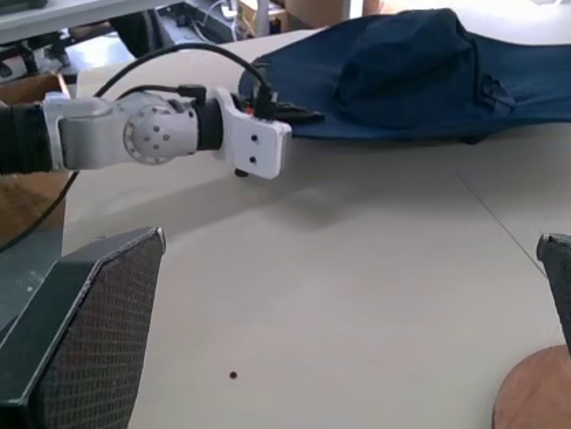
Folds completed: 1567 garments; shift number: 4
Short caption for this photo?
Robot arm beside dark blue fabric
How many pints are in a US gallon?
There are 8 pints in a US gallon.
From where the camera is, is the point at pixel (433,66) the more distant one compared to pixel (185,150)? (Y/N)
Y
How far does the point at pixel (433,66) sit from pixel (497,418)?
13.3 inches
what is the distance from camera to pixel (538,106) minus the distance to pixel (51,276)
17.8 inches
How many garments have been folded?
1567 garments have been folded.
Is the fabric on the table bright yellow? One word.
No
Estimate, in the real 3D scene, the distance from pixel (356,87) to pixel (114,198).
10.4 inches
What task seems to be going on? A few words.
Handling a dark blue cloth item
